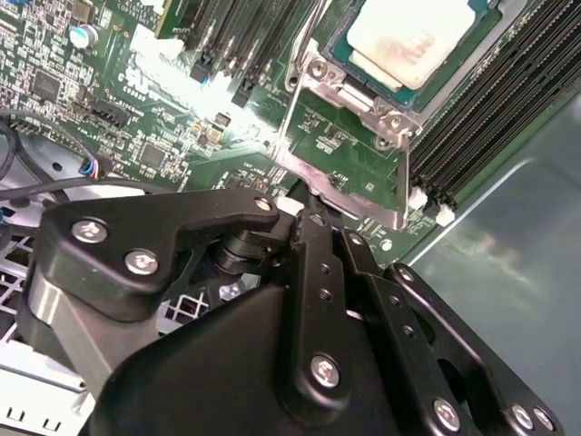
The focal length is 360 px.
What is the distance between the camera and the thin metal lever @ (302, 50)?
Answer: The camera is 16.2 cm from the thin metal lever @ (302, 50).
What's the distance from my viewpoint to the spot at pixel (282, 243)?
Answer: Looks like 11.7 cm.
